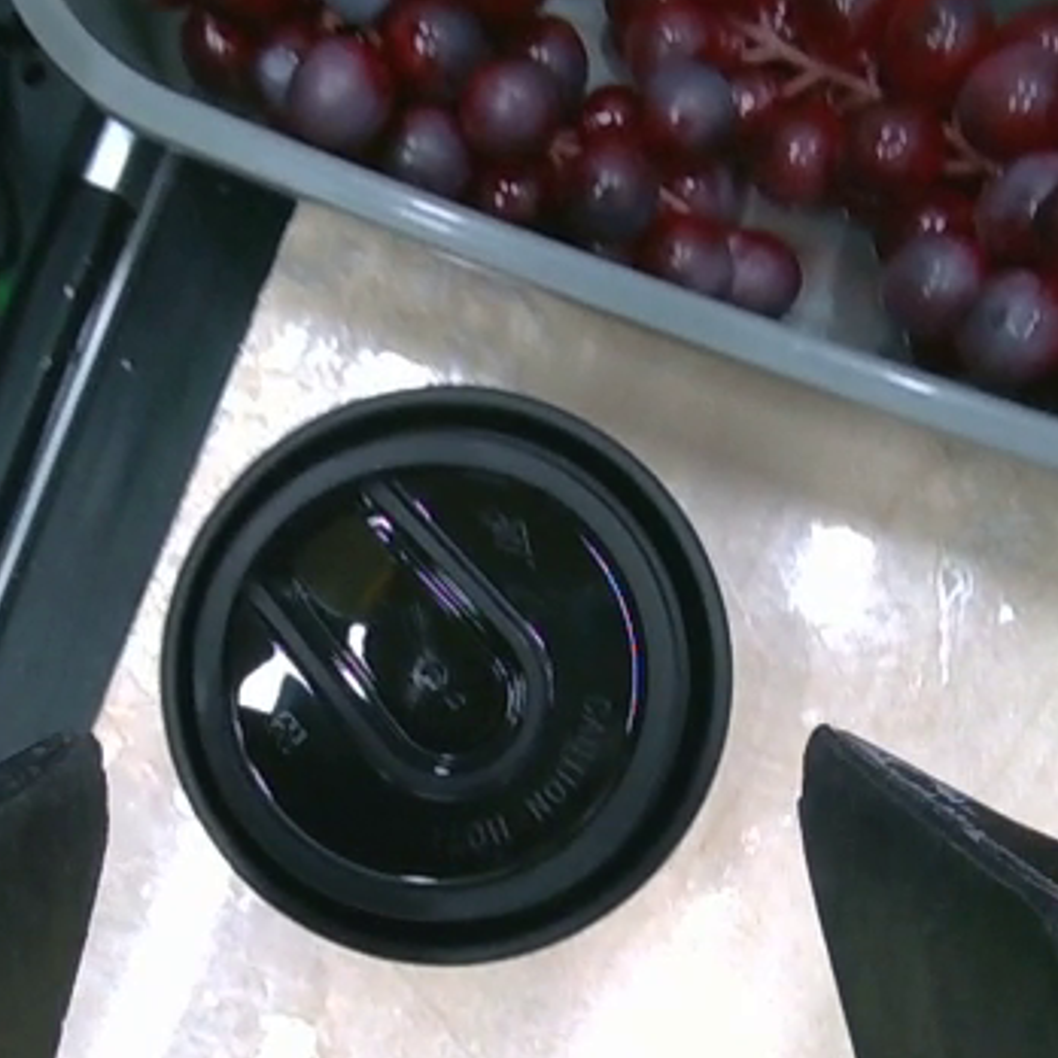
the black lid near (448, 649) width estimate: 8.5 cm
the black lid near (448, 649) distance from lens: 18.0 cm
